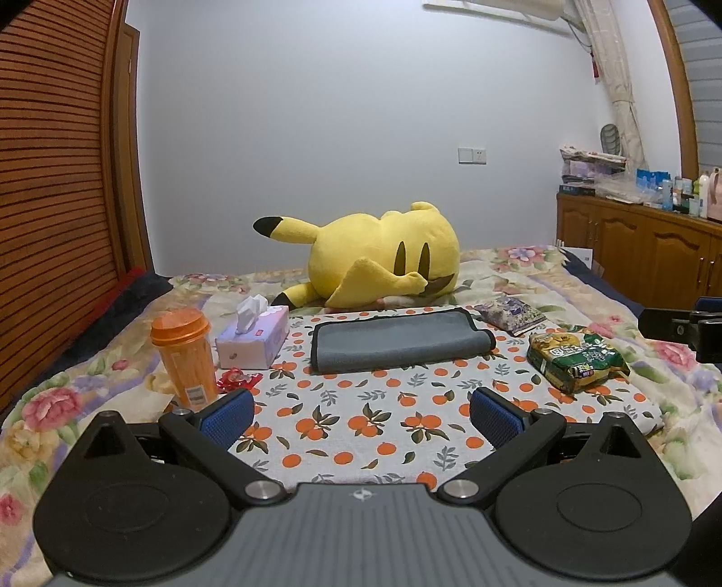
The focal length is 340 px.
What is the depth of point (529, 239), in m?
1.90
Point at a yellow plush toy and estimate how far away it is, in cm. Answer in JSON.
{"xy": [384, 258], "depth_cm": 79.6}
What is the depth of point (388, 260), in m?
0.80
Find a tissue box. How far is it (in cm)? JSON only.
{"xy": [253, 341], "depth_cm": 51.0}
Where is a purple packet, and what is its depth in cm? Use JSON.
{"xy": [510, 314], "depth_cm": 61.4}
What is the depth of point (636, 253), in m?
1.17
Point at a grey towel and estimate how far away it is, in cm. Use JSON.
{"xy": [397, 343], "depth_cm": 54.4}
